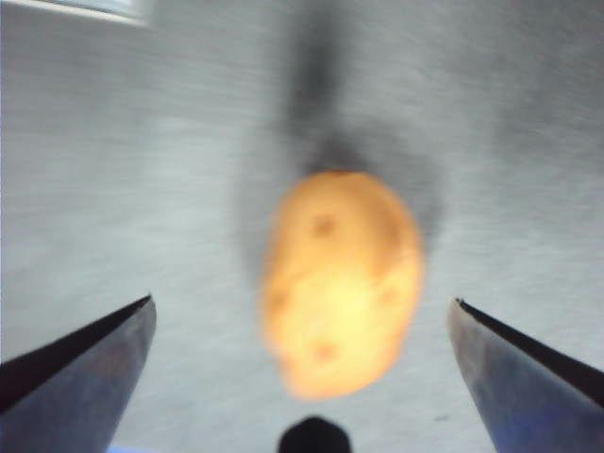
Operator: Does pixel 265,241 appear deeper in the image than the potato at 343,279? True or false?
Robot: true
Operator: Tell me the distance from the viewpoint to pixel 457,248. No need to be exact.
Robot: around 21 cm
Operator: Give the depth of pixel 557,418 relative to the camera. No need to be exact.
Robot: around 9 cm
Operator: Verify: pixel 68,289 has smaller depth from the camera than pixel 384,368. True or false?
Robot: false
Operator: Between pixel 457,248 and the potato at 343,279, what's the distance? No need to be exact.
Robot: around 8 cm
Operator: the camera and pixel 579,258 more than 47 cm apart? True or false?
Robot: false
